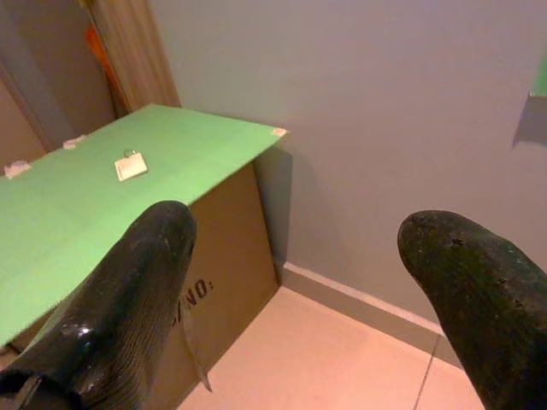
How far back from the point at x=172, y=313 is the point at x=384, y=330 along the optical axis? Answer in cm.

Approximately 76.5 centimetres

What is the depth value of the point at x=95, y=283? Answer in cm.

Approximately 6.4 centimetres

Estimate the distance between the camera and the point at x=353, y=287. Answer in cm.

Approximately 86.2 centimetres

Depth to the point at x=478, y=125, please. Answer in cm.

Approximately 48.1 centimetres

Find the distance between the point at x=172, y=313 and the point at x=384, y=330. Answer in cm.

Approximately 87.5 centimetres

what is distance of the point at x=329, y=357 to the camera
Answer in cm.

Approximately 80.7 centimetres

Quick check: how far is the point at x=95, y=283 from the point at x=329, y=357? Answer in cm.

Approximately 84.2 centimetres

